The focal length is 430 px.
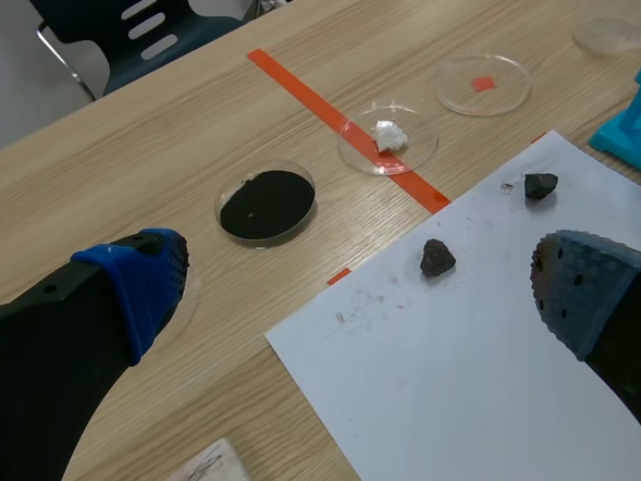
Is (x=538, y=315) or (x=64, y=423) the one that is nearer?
(x=64, y=423)

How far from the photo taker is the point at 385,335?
29.2cm

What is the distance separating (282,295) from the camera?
12.68 inches

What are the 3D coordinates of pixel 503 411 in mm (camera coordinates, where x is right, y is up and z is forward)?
(110, -103, 253)

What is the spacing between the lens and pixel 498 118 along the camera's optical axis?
0.39m

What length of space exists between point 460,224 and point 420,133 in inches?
4.31

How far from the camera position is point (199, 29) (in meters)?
1.16

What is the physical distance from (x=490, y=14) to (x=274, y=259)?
387mm

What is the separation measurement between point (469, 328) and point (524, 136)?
0.633 feet

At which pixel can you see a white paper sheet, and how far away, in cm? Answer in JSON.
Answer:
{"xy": [492, 406], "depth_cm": 25.6}

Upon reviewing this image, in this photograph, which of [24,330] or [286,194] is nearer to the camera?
[24,330]

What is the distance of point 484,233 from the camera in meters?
0.33

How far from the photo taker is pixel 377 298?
12.14 inches

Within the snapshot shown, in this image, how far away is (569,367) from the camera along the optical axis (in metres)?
0.26

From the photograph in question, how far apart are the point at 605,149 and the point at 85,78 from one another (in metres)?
1.16

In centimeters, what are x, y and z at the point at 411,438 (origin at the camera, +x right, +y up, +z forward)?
(5.5, -11.8, 25.3)

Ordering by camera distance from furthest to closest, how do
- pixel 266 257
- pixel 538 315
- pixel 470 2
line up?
pixel 470 2 > pixel 266 257 > pixel 538 315

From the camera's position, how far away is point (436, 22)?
1.629ft
